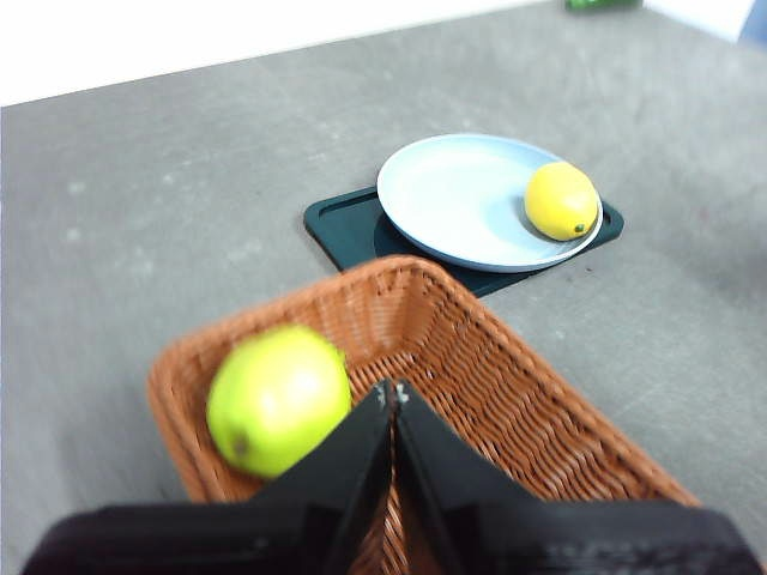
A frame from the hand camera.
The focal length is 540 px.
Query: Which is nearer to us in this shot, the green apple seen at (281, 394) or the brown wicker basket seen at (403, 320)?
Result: The green apple.
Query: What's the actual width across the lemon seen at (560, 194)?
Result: 0.065 meters.
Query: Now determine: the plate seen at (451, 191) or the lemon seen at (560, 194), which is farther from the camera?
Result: The plate.
